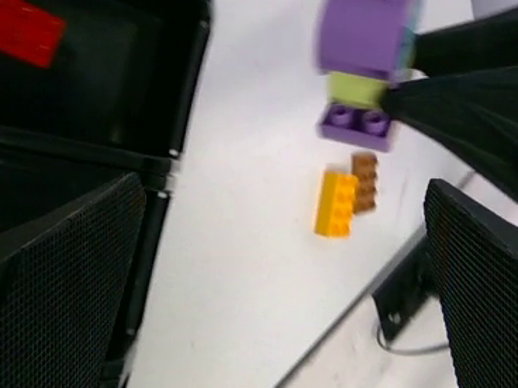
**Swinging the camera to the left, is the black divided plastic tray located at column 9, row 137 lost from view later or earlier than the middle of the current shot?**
later

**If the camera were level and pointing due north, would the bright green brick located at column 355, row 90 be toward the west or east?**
east

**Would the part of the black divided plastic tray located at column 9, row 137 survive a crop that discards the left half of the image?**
no

